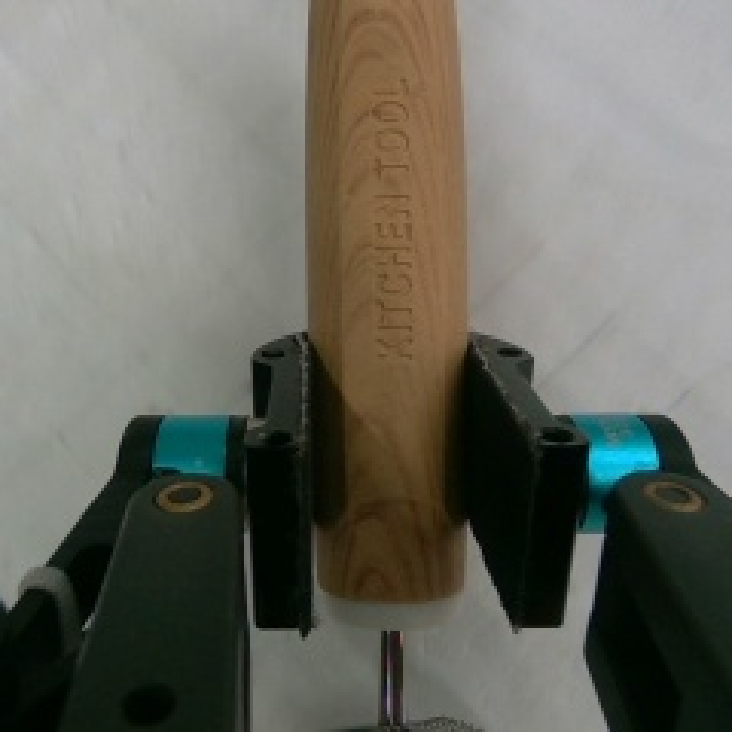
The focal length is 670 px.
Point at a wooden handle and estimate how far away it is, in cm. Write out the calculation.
Pixel: (385, 160)
Endpoints: (309, 301), (465, 301)
Size in the image = 465 - 309 = 156 px
Real size ≈ 2.2 cm
Distance from the camera = focal length · real size / size in the image = 670 · 2.2 / 156 = 9.4 cm
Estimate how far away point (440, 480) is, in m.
0.09
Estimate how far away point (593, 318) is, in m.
0.12
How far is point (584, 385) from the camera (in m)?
0.12
